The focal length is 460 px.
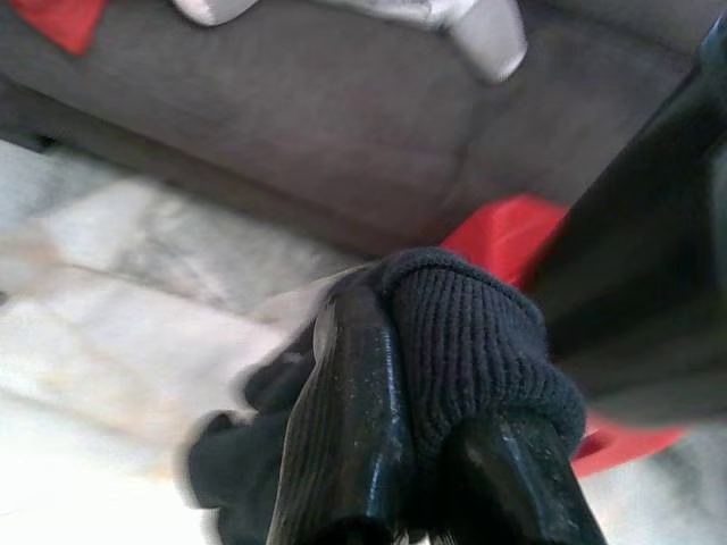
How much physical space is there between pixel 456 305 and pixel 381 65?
0.629m

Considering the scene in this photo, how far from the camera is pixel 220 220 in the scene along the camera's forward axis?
91.6cm

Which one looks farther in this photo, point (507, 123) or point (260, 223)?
point (260, 223)

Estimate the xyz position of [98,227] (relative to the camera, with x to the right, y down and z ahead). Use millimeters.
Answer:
(-500, -84, 849)

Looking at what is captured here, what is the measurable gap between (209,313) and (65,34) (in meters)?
0.461

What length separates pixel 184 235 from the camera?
0.883m

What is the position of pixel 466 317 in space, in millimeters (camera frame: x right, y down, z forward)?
(15, 7, 68)

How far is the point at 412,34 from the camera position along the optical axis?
66.4 cm

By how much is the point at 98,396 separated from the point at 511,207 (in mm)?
684

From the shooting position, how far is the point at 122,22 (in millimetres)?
575

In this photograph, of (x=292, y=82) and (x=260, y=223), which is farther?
(x=260, y=223)

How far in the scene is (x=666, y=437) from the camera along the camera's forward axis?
516 mm

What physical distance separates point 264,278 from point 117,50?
0.439 metres

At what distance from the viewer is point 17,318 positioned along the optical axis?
0.743 metres

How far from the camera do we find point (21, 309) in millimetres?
751

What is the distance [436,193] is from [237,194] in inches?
13.79

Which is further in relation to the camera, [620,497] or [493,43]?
[620,497]

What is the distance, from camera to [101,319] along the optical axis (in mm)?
774

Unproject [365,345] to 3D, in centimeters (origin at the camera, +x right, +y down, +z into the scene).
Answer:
(0.0, 1.1, 6.7)

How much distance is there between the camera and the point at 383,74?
626 millimetres

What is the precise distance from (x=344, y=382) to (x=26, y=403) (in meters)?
0.832
